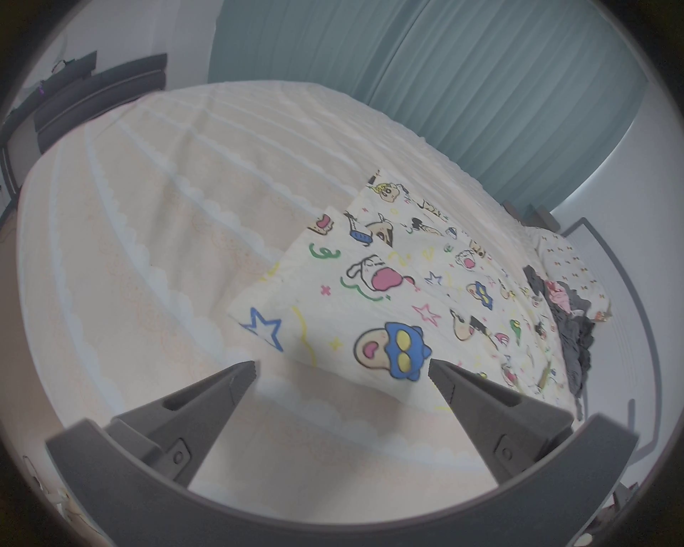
Question: Pick the nearer of the spot at pixel 425,188 and the spot at pixel 259,255.
Options: the spot at pixel 425,188 | the spot at pixel 259,255
Answer: the spot at pixel 259,255

Question: Pick the nearer of the spot at pixel 483,341 and the spot at pixel 497,268.
Options: the spot at pixel 483,341 | the spot at pixel 497,268
Answer: the spot at pixel 483,341

Question: Pick the nearer of the spot at pixel 196,176 and the spot at pixel 400,387.
Options: the spot at pixel 196,176 | the spot at pixel 400,387
Answer: the spot at pixel 400,387

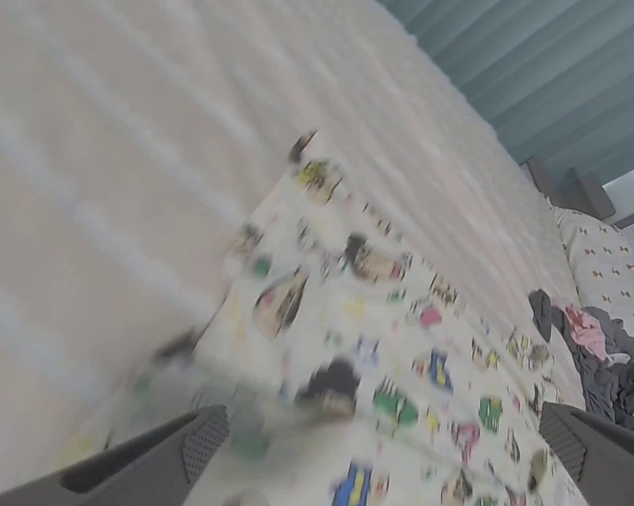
Question: Pick the nearer of the spot at pixel 482,20 and the spot at pixel 256,84.
Options: the spot at pixel 256,84 | the spot at pixel 482,20
Answer: the spot at pixel 256,84

Question: Pick the nearer of the spot at pixel 253,186 and the spot at pixel 546,79.
Options: the spot at pixel 253,186 | the spot at pixel 546,79
Answer: the spot at pixel 253,186

Question: Pick the nearer of the spot at pixel 100,86 and the spot at pixel 329,99.
Options: the spot at pixel 329,99 | the spot at pixel 100,86
Answer: the spot at pixel 100,86

